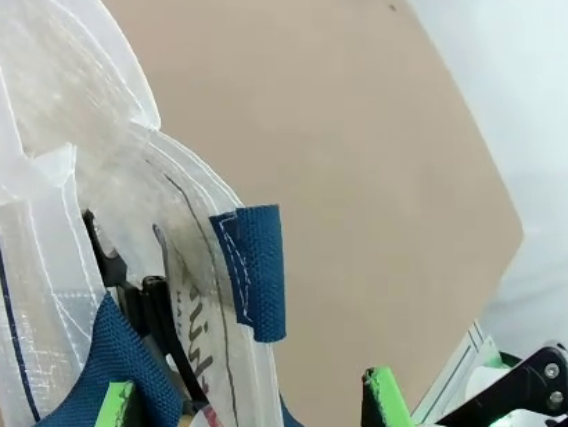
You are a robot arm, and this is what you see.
What's the depth of the spot at (536, 0) in this frame? No need to be exact.
Answer:
Approximately 116 centimetres.
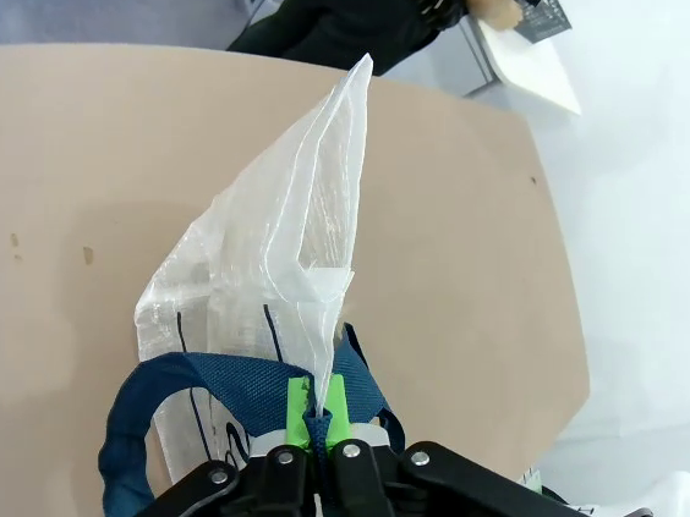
What's the depth of the spot at (186, 368) in this frame? No need to be exact.
Answer:
Approximately 15 centimetres.
